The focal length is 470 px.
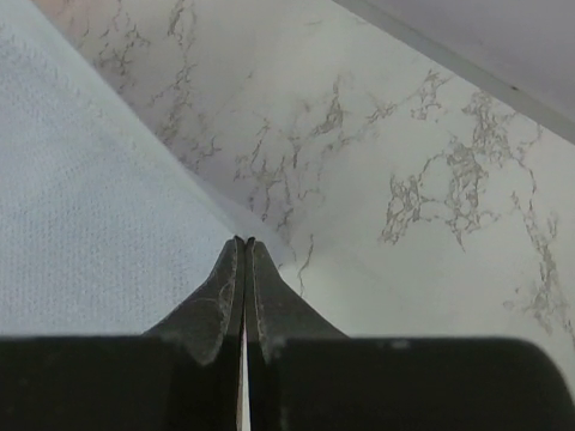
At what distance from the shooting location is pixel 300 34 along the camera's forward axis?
1.180 feet

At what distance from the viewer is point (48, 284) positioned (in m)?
0.298

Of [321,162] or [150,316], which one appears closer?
[150,316]

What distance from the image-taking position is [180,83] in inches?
13.72

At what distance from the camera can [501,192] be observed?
33.3 cm

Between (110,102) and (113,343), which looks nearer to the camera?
(113,343)

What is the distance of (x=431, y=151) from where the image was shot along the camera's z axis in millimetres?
339

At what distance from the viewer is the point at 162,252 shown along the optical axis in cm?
29.9

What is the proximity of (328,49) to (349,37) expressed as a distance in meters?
0.019

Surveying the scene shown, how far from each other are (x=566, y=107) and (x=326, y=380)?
0.372m

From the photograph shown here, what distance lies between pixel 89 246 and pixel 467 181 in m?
0.262

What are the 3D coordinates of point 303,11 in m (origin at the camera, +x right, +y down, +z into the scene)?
(0.013, -0.162, 0.364)

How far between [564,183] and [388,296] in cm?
14.7

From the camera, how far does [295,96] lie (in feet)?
1.140

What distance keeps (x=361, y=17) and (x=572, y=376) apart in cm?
28.7

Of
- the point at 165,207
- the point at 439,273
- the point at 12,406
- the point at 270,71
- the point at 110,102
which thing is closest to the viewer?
the point at 12,406

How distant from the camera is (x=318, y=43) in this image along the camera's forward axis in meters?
0.358

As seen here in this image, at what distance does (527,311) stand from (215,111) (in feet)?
0.827

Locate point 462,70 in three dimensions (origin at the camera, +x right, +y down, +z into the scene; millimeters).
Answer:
(131, -109, 355)

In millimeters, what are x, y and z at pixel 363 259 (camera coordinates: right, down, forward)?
(50, 29, 321)

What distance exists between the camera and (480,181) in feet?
1.099

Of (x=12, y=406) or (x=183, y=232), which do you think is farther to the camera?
(x=183, y=232)

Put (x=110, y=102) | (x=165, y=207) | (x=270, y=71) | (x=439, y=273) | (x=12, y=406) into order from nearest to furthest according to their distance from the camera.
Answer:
1. (x=12, y=406)
2. (x=110, y=102)
3. (x=165, y=207)
4. (x=439, y=273)
5. (x=270, y=71)
